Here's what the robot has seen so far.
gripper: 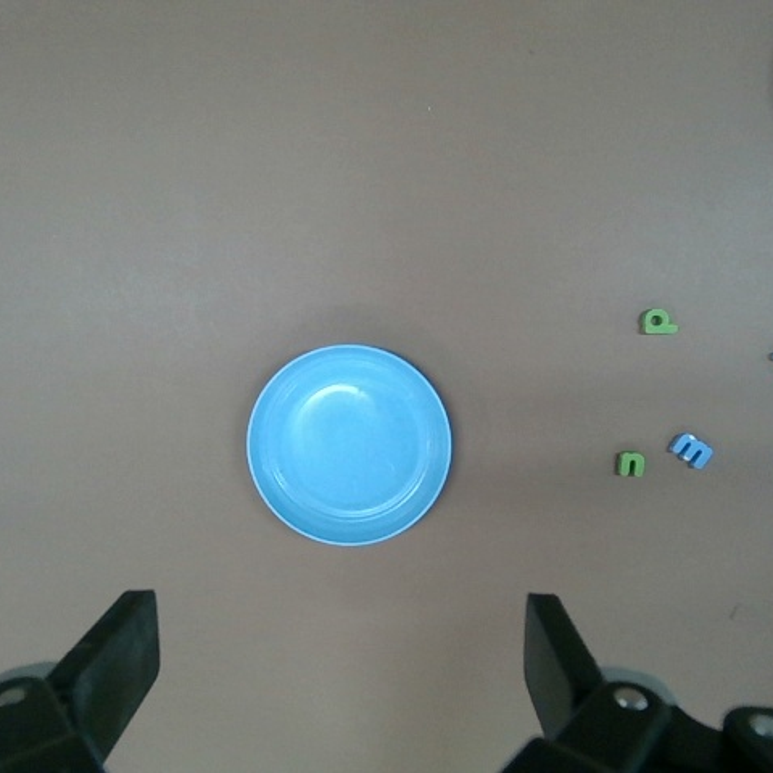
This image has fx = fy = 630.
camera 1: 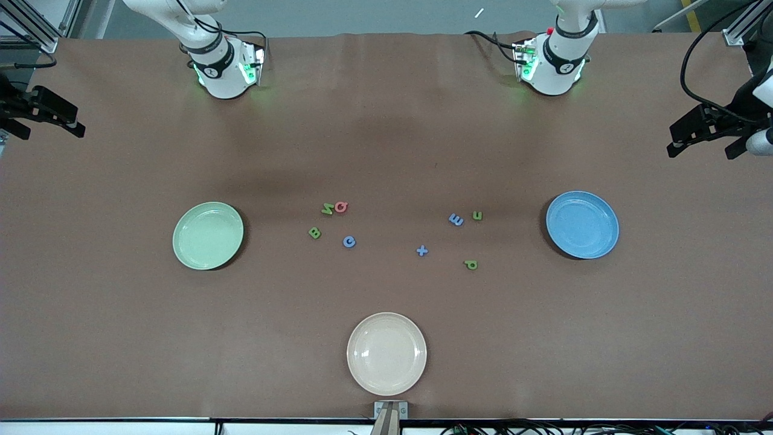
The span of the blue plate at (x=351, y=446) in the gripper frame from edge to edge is 200 mm.
